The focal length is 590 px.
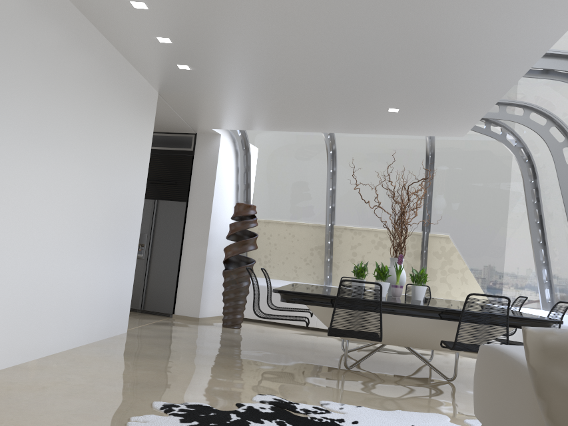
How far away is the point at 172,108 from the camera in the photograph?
314 inches

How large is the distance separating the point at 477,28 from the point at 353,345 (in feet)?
15.9

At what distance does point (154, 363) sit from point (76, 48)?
2774 millimetres

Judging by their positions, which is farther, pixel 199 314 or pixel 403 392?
pixel 199 314

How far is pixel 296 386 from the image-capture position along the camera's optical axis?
4.83 meters

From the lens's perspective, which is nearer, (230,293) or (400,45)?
(400,45)

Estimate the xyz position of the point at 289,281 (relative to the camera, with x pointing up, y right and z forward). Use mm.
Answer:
(-1155, 91, 9893)

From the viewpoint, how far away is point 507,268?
29.3ft

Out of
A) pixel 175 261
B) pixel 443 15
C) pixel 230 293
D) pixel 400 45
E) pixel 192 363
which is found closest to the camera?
pixel 443 15

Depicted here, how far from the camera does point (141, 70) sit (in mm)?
6450

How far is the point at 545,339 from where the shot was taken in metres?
0.72

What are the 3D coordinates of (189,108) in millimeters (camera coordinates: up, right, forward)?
(1383, -1245, 7829)

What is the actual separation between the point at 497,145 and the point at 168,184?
199 inches

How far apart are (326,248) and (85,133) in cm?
507

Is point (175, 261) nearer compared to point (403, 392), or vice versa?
point (403, 392)

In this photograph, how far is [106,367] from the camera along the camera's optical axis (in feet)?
15.8

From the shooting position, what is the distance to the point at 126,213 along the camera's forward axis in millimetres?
6586

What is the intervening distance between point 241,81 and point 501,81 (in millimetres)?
2676

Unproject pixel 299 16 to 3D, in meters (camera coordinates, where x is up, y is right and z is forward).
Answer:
(1.53, 0.12, 4.59)

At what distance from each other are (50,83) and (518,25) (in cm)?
357

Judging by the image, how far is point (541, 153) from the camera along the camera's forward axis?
807 centimetres

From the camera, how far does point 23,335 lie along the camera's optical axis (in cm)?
462

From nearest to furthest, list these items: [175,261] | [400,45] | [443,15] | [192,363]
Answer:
1. [443,15]
2. [400,45]
3. [192,363]
4. [175,261]
